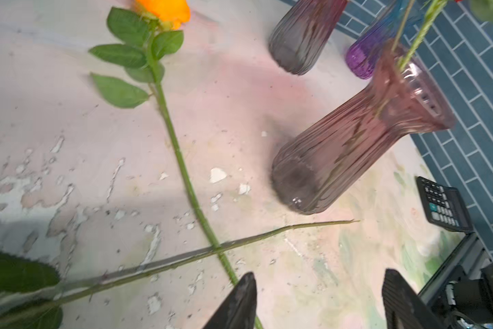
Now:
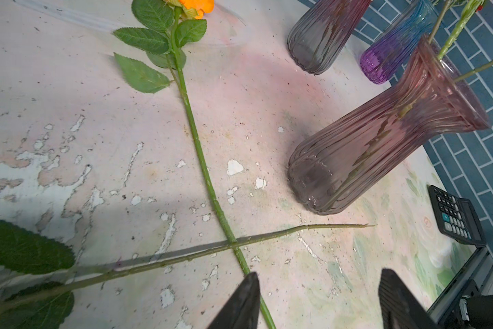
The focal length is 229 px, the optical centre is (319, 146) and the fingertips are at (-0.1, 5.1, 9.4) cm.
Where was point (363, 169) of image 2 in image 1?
[342, 169]
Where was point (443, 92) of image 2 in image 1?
[406, 96]
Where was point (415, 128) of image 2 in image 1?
[386, 129]
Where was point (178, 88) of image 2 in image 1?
[157, 101]
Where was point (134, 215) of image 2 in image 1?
[119, 229]
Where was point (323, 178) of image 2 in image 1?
[307, 177]
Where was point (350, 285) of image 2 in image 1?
[336, 279]
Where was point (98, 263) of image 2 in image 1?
[85, 277]
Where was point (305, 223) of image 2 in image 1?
[290, 224]
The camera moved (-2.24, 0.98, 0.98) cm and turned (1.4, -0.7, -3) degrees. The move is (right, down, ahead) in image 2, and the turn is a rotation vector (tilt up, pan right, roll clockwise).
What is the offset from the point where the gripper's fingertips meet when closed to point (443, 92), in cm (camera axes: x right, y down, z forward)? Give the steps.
In image 1: (406, 96)
Lens distortion: small
Corrected for the turn = (406, 96) rotated by (-1.4, 0.7, 3) degrees = (411, 106)
Shift in x = 411 - 443 = -32 px
Pixels from centre = 411 - 319 = 92 px
Depth = (focal length * move right - pixels from centre * move ahead) / shift = (229 * (-2.24) - 92 * 0.98) / (-32) = (-512.96 - 90.16) / (-32) = -603.12 / (-32) = 18.8 cm
Right of the camera ≈ 10.2 cm
Down from the camera ≈ -4.2 cm
From the fingertips = (right, down, depth) - fingertips = (10.2, -4.2, 18.8) - (-0.1, 5.1, 9.4) = (10.3, -9.3, 9.4) cm
Would closing now pinch that exact spot? no
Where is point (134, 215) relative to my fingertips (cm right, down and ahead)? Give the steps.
In image 1: (119, 229)
Lens distortion: small
Corrected for the turn = (119, 229) rotated by (-1.4, 0.7, 3) degrees = (118, 224)
Shift in x = 118 - 134 = -16 px
Pixels from centre = 118 - 319 = -201 px
Depth = (focal length * move right - pixels from centre * move ahead) / shift = (229 * (-2.24) - (-201) * 0.98) / (-16) = (-512.96 - (-196.98)) / (-16) = -315.98 / (-16) = 19.7 cm
Right of the camera ≈ -15.8 cm
Down from the camera ≈ 5.4 cm
From the fingertips = (right, down, depth) - fingertips = (-15.8, 5.4, 19.7) - (-0.1, 5.1, 9.4) = (-15.7, 0.3, 10.3) cm
Would closing now pinch that exact spot? no
